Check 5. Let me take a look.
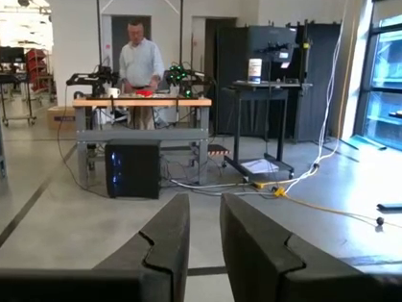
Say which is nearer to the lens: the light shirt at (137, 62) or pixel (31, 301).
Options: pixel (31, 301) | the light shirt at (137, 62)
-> pixel (31, 301)
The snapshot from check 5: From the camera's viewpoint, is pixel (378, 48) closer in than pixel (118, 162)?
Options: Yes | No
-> No
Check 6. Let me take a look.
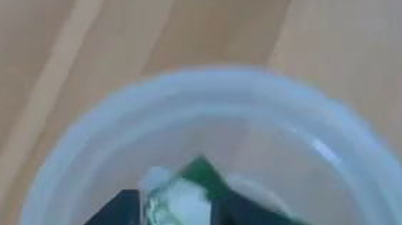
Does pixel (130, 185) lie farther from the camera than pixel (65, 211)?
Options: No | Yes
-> Yes
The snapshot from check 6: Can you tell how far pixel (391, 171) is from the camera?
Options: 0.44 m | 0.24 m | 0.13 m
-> 0.13 m
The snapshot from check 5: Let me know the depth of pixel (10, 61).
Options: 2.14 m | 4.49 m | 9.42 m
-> 4.49 m
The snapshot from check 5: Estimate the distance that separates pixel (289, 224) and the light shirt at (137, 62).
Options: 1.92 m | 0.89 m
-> 1.92 m
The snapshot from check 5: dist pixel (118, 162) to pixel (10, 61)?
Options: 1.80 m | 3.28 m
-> 3.28 m
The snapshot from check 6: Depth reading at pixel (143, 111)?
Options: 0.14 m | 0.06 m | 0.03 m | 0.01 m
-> 0.14 m
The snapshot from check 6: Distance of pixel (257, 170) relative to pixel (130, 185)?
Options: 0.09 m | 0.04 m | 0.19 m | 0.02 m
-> 0.04 m
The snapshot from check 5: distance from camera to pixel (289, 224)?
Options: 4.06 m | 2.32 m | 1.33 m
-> 2.32 m
